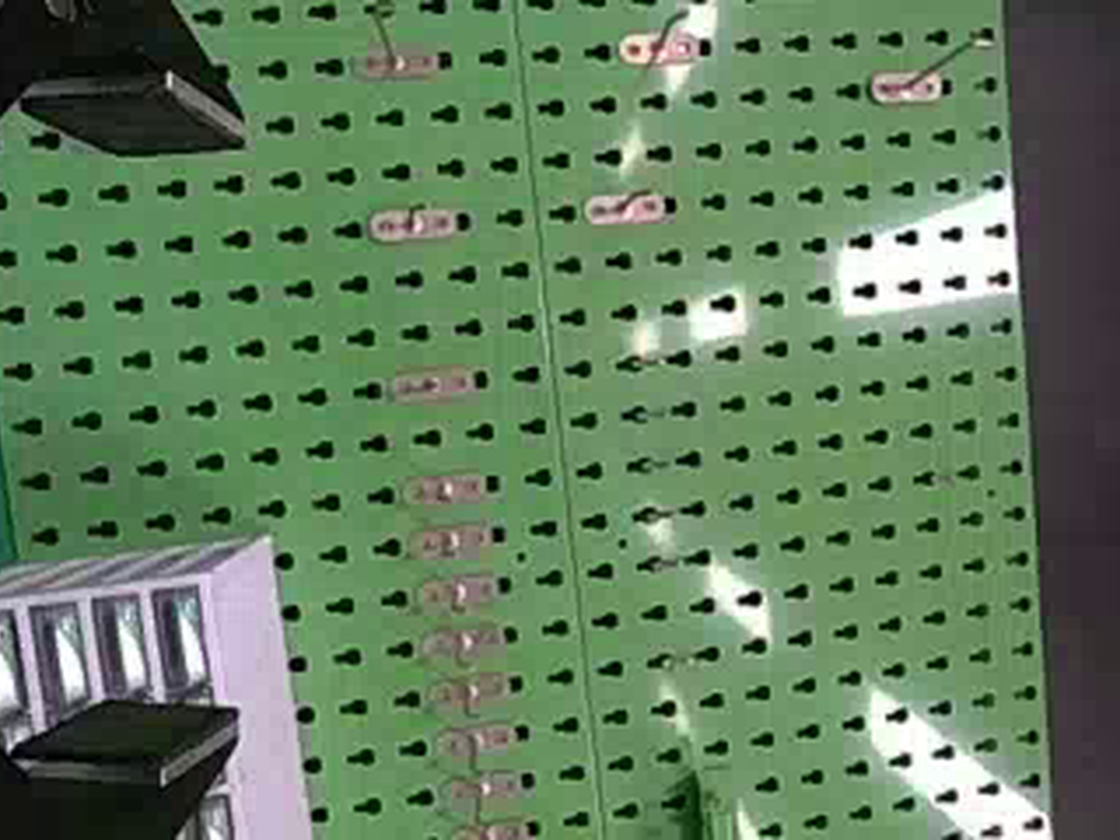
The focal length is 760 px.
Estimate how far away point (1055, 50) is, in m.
1.76
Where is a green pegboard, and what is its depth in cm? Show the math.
Pixel: (743, 428)
Edge pixels: (3, 426), (1022, 414)
Size in the image = sqrt((1022 - 3)^2 + (426 - 414)^2) = 1019 px
True size ≈ 99.5 cm
Distance = focal length * true size / size in the image = 760 * 99.5 / 1019 = 74.2 cm
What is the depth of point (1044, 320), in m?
1.80
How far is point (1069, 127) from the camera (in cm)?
178.0
